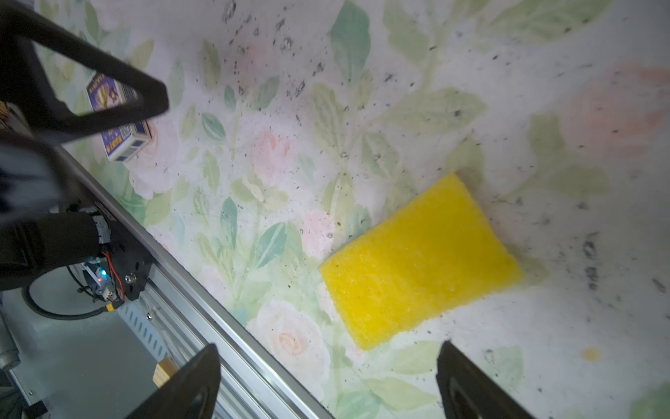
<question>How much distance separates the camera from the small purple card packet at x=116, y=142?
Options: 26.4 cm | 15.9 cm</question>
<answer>26.4 cm</answer>
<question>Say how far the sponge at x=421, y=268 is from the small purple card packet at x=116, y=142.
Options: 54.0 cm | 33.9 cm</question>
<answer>33.9 cm</answer>
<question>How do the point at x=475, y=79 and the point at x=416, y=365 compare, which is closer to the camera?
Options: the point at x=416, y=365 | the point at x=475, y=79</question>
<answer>the point at x=475, y=79</answer>
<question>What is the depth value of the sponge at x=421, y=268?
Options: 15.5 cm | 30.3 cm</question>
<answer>15.5 cm</answer>
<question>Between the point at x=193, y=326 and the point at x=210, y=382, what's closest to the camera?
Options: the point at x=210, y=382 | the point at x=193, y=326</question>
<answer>the point at x=210, y=382</answer>
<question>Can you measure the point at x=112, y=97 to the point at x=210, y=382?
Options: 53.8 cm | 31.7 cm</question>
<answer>31.7 cm</answer>
